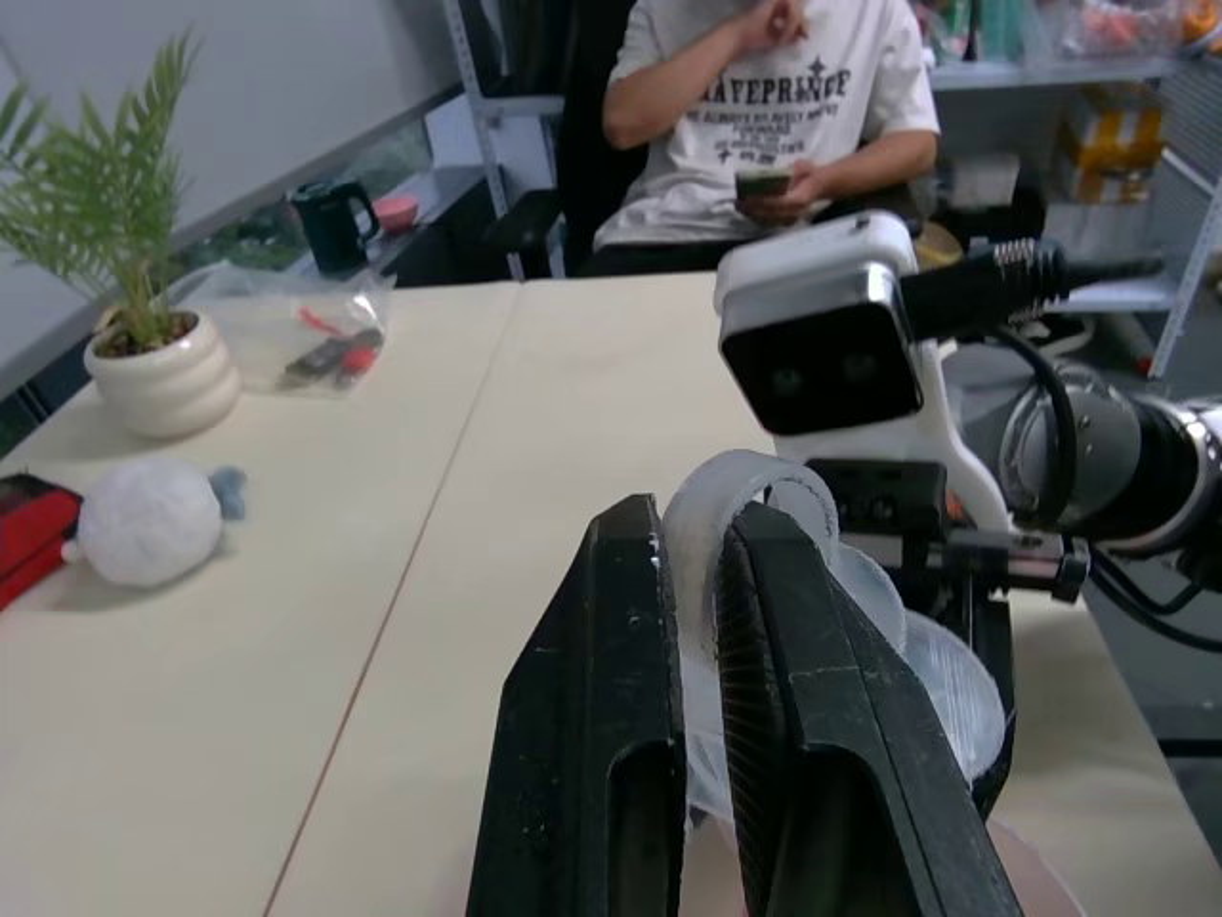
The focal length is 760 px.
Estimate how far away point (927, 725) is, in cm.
6.4
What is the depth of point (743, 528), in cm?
8.7
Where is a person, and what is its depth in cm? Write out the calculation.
Position in the image: (766, 106)
Edge pixels: (604, 125), (938, 125)
Size in the image = 938 - 604 = 334 px
Real size: about 52.4 cm
Depth = focal length * real size / size in the image = 760 * 52.4 / 334 = 119.2 cm
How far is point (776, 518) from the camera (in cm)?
9.0
